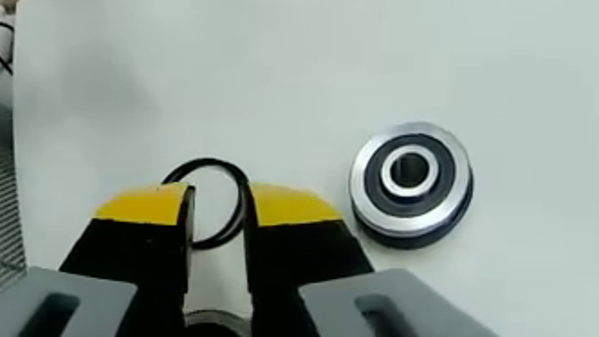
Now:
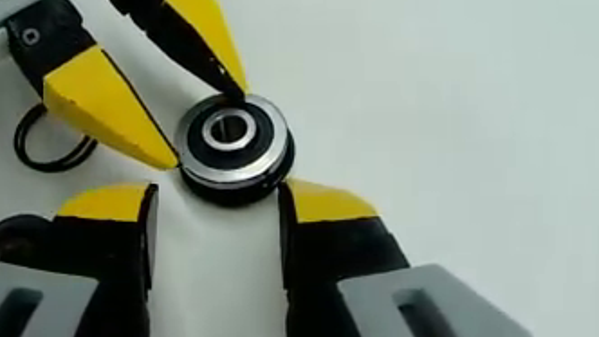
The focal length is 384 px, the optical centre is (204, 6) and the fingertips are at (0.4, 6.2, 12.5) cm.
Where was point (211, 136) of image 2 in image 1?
[391, 179]
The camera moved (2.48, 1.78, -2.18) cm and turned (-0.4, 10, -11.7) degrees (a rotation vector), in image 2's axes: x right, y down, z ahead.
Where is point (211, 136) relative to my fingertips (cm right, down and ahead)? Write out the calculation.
In image 1: (391, 179)
Lens distortion: too large to triangulate
Depth ~ 13.1 cm
Right of the camera ~ 0.3 cm
Down from the camera ~ 4.6 cm
From the fingertips = (right, down, depth) - fingertips = (0.3, 4.6, 13.1) - (0.4, 6.2, 12.5) = (-0.1, -1.6, 0.6) cm
Would the fingertips close on that exact spot? maybe
